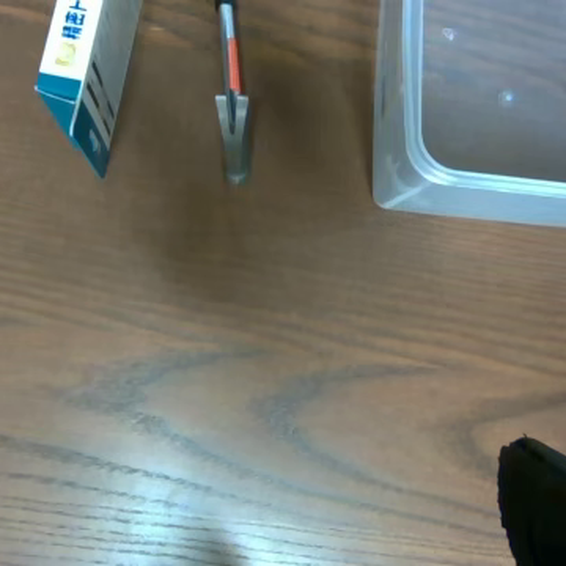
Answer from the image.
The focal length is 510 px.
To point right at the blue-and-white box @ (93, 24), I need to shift seven centimetres to the left and eight centimetres up.
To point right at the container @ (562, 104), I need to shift twenty centimetres to the right and three centimetres up.
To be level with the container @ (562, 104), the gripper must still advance twenty-eight centimetres.
